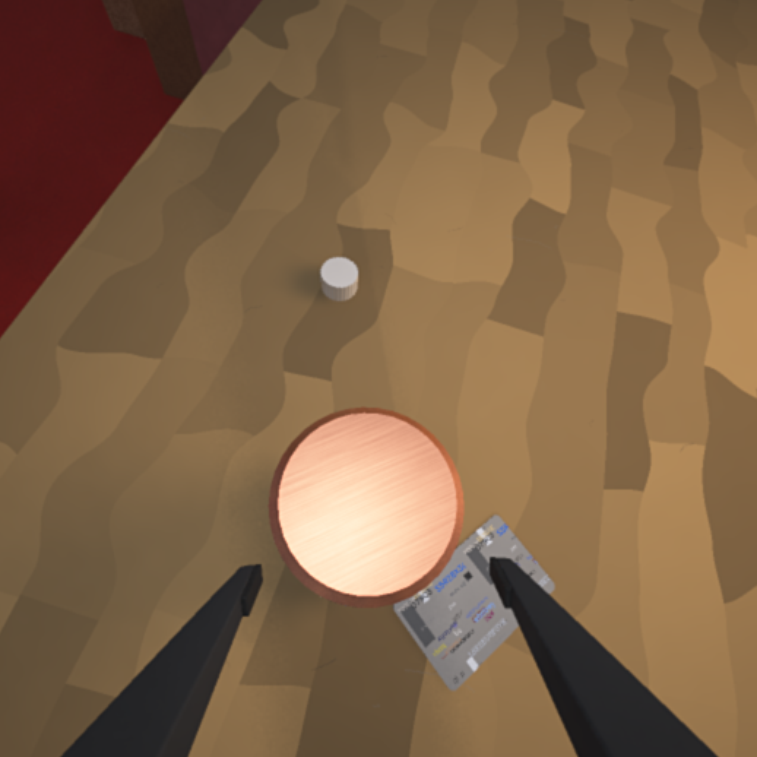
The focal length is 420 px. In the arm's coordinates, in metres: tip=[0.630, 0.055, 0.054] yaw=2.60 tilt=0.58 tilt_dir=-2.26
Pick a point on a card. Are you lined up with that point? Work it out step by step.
Card: pixel (468, 604)
Spot straight below the gripper: (370, 568)
Error right in the picture ≈ 0.066 m
Error up in the picture ≈ -0.022 m
Picture right, in the arm's axes = (cos(yaw), sin(yaw)) = (cos(2.60), sin(2.60)) = (-0.857, 0.516)
Picture up, in the arm's axes = (-sin(yaw), cos(yaw)) = (-0.516, -0.857)
Move = error right × picture right + error up × picture up = 0.066 × (-0.857, 0.516) + (-0.022) × (-0.516, -0.857) = (-0.045, 0.053) m
New position = tip + move = (0.630, 0.055) + (-0.045, 0.053) = (0.585, 0.108) m
Length of the move = √((-0.045)² + 0.053²) = 0.070 m
Lined up (within 0.02 m)? 0.070 ≥ 0.02, so no
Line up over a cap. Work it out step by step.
Cap: pixel (339, 278)
Spot straight below the gripper: (370, 568)
Error right in the picture ≈ -0.010 m
Error up in the picture ≈ 0.193 m
Picture right, in the arm's axes = (cos(yaw), sin(yaw)) = (cos(2.60), sin(2.60)) = (-0.857, 0.516)
Picture up, in the arm's axes = (-sin(yaw), cos(yaw)) = (-0.516, -0.857)
Move = error right × picture right + error up × picture up = -0.010 × (-0.857, 0.516) + 0.193 × (-0.516, -0.857) = (-0.091, -0.171) m
New position = tip + move = (0.630, 0.055) + (-0.091, -0.171) = (0.539, -0.116) m
Length of the move = √((-0.091)² + (-0.171)²) = 0.194 m
Lined up before the move (within 0.02 m)? 0.194 ≥ 0.02, so no
